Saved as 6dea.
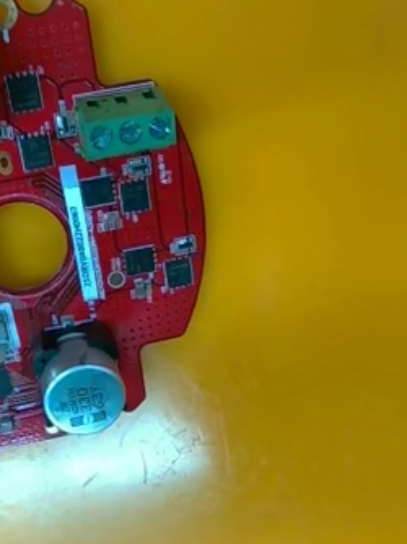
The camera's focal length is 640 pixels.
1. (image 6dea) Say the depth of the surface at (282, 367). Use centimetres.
15 centimetres.
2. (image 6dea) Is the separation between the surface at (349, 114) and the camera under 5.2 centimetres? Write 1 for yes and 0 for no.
0
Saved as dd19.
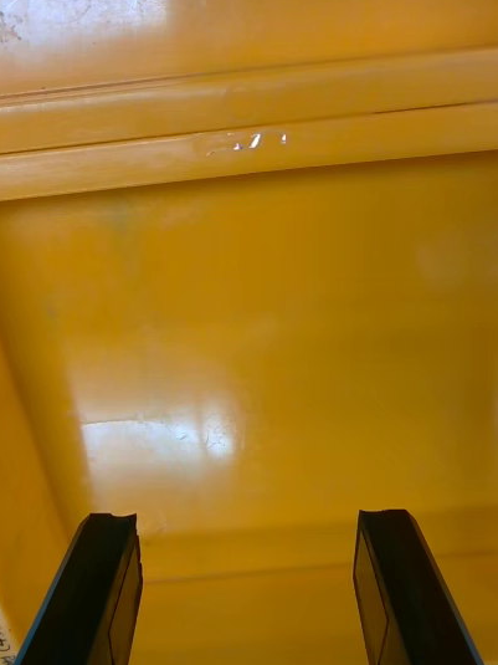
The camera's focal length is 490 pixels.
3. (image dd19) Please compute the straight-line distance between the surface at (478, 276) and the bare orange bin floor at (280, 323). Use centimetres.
10 centimetres.
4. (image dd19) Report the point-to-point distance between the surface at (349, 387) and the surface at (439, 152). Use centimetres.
15 centimetres.
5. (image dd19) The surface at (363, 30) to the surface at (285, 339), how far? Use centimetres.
15 centimetres.
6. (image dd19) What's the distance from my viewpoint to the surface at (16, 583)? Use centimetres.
27 centimetres.
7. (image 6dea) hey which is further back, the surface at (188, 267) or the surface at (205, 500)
The surface at (205, 500).
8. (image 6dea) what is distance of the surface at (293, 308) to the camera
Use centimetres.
14 centimetres.
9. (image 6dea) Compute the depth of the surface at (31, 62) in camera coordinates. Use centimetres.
11 centimetres.
